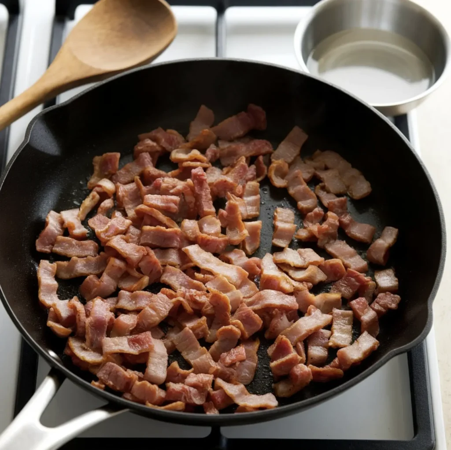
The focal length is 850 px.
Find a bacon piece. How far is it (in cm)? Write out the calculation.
Position in the image: (215, 264)
Endpoints: (182, 248), (243, 280)
Apparent size = √((243 - 182)² + (280 - 248)²) = 69 px
True size ≈ 4.3 cm
Distance from the camera = focal length × true size / apparent size = 850 × 4.3 / 69 = 53.0 cm
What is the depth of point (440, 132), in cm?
62.2
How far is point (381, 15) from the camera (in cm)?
62.0
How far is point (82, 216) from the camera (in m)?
0.56
